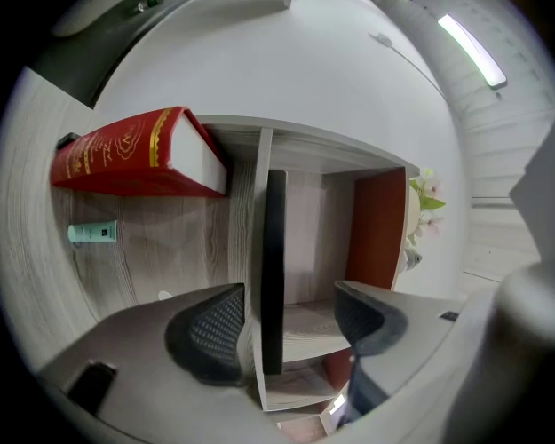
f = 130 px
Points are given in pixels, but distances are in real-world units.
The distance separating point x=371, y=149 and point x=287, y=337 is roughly 31.9 cm.
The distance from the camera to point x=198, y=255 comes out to 23.8 cm.
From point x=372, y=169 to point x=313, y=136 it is 13.4 cm.
